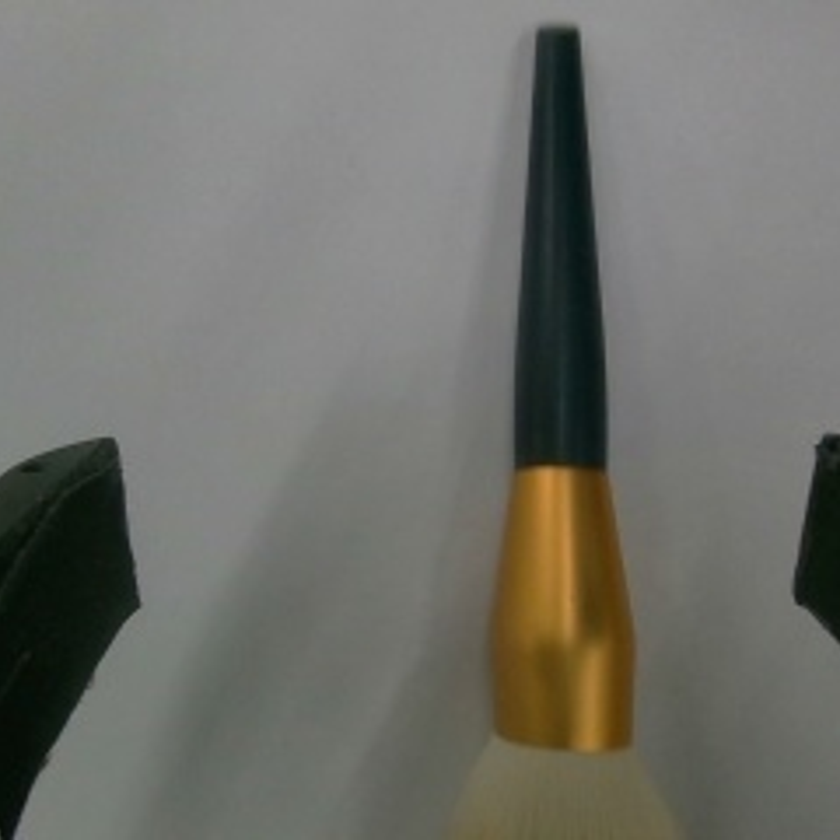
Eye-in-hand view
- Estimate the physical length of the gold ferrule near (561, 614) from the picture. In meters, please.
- 0.046m
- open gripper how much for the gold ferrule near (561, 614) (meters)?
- 0.022m
